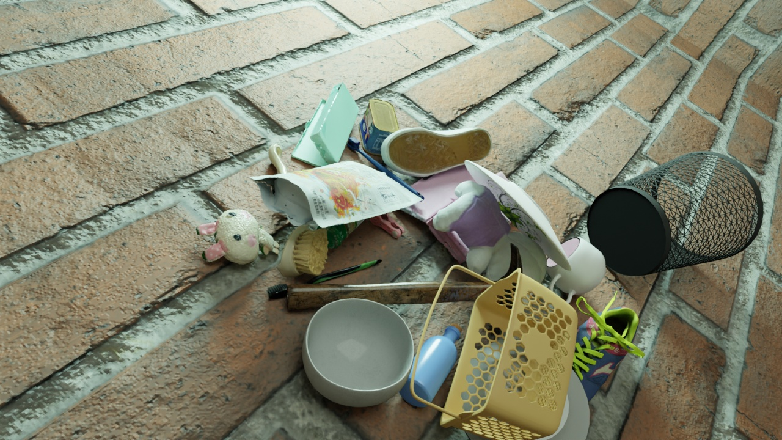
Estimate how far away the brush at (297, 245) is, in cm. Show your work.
Opposite edges: (279, 144), (290, 277)
Actual span parallel to the image plane ≈ 19.6 cm
Span in the image = sqrt((290 - 279)^2 + (277 - 144)^2) = 133 px
Focal length ≈ 560 px
Distance = focal length * actual span / span in the image = 560 * 19.6 / 133 = 82.5 cm
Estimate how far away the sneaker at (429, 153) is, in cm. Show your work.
Opposite edges: (381, 152), (489, 152)
Actual span parallel to the image plane ≈ 20.1 cm
Span in the image = 489 - 381 = 108 px
Distance = focal length * actual span / span in the image = 560 * 20.1 / 108 = 104.2 cm
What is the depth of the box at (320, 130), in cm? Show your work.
Opposite edges: (345, 85), (307, 163)
Actual span parallel to the image plane ≈ 15.5 cm
Span in the image = sqrt((345 - 307)^2 + (163 - 85)^2) = 87 px
Distance = focal length * actual span / span in the image = 560 * 15.5 / 87 = 99.8 cm
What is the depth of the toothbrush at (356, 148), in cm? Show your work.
Opposite edges: (347, 140), (423, 197)
Actual span parallel to the image plane ≈ 16.4 cm
Span in the image = sqrt((423 - 347)^2 + (197 - 140)^2) = 95 px
Distance = focal length * actual span / span in the image = 560 * 16.4 / 95 = 96.7 cm
